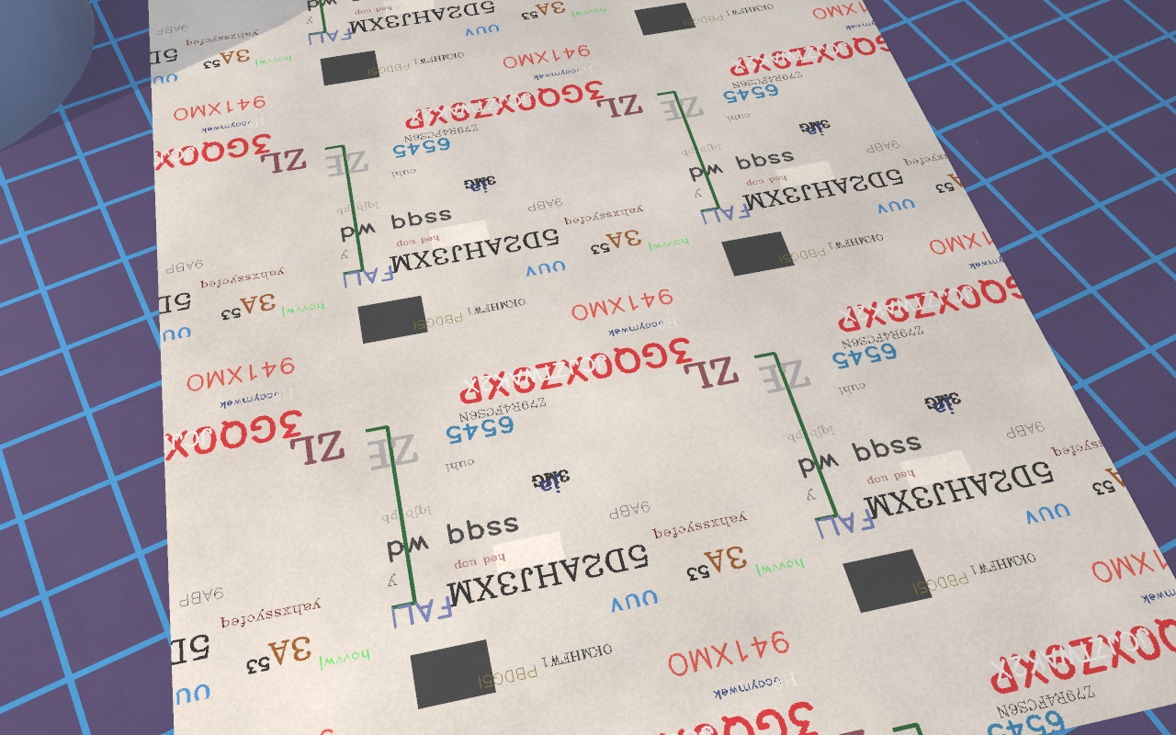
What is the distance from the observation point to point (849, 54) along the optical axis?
0.367m

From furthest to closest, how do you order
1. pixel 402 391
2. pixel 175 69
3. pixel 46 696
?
pixel 175 69 → pixel 402 391 → pixel 46 696

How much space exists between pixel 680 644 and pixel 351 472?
84 mm

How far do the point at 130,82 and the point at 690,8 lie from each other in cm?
16.5

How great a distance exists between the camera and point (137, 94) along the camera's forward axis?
36.1 cm

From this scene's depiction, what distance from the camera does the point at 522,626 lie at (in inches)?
10.45

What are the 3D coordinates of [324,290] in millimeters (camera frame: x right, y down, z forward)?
(-66, -19, 318)

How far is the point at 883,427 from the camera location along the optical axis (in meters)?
0.293

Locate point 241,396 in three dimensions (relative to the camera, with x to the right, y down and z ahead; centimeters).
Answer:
(-8.2, 0.7, 30.0)

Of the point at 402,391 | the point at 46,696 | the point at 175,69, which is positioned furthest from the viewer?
the point at 175,69

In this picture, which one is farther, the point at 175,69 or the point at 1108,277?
the point at 175,69

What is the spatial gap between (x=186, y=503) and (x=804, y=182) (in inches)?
6.95

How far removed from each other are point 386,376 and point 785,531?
10.1 cm

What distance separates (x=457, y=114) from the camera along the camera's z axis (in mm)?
354

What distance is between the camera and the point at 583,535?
27.8 cm

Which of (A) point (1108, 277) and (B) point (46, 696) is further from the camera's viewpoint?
(A) point (1108, 277)

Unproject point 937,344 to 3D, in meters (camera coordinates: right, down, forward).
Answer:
(0.085, -0.006, 0.307)

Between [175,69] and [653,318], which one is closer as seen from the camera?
[653,318]

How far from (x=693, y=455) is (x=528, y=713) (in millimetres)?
70

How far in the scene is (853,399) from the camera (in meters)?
0.298

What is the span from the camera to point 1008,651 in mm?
261

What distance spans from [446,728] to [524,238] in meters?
0.130

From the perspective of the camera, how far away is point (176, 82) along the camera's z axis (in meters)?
0.363
